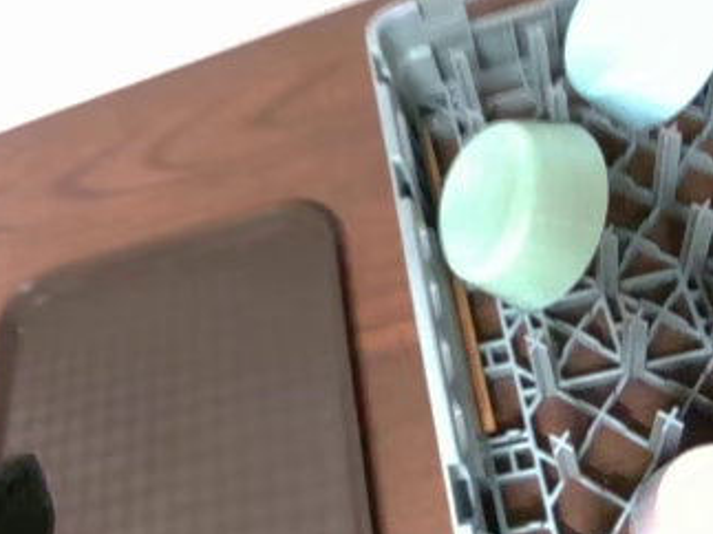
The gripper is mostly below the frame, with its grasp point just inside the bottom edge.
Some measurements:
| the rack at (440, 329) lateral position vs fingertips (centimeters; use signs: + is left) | -3 |
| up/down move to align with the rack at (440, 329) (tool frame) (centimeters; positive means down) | 15 |
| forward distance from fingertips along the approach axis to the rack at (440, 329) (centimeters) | 29 |
